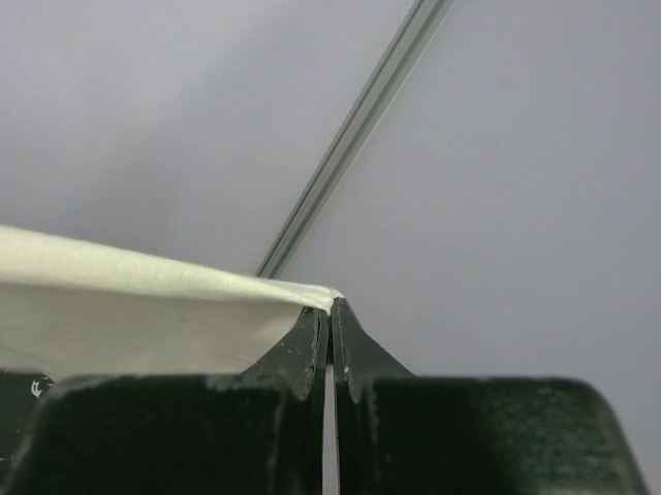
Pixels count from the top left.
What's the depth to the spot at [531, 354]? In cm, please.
Looks like 42.6 centimetres.
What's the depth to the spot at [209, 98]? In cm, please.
Looks like 49.8 centimetres.
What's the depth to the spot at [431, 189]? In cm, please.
Looks like 49.7 centimetres.
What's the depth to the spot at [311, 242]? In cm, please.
Looks like 66.7 centimetres.
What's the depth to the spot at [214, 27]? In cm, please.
Looks like 44.0 centimetres.
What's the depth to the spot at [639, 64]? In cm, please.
Looks like 34.2 centimetres.
